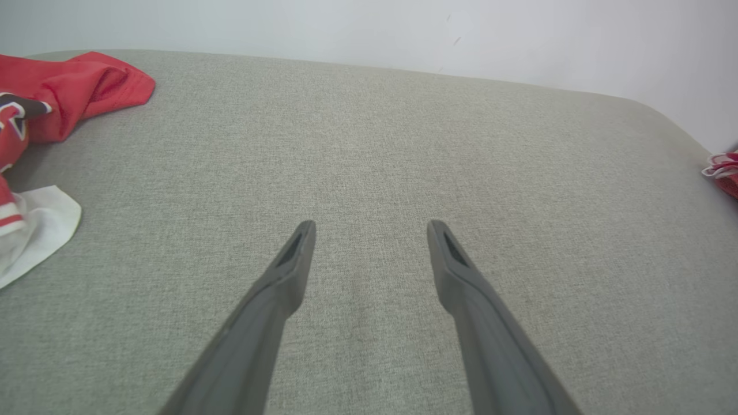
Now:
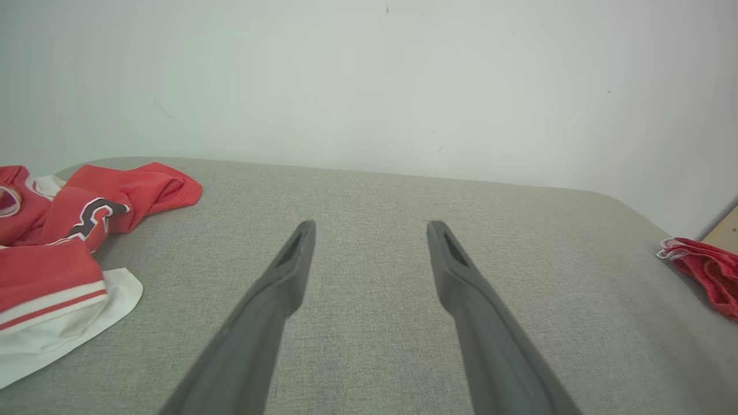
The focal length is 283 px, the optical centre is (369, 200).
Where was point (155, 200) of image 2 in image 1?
[91, 98]
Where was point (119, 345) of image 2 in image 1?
[56, 284]
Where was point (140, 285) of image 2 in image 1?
[78, 206]
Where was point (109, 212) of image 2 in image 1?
[20, 112]
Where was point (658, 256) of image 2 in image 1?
[703, 173]
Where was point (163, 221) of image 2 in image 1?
[106, 125]
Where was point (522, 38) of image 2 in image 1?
out of view
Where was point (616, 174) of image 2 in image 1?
[655, 80]
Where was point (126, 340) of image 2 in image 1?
[64, 277]
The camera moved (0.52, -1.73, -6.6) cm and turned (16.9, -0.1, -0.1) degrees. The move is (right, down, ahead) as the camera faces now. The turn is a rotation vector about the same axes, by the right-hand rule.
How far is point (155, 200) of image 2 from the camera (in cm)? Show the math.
Same point in image 1: (91, 98)
Lens distortion: too large to triangulate
Depth ≈ 30.3 cm
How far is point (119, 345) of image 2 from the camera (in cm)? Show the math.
Same point in image 1: (56, 284)
Lens distortion: too large to triangulate
Depth ≈ 19.4 cm
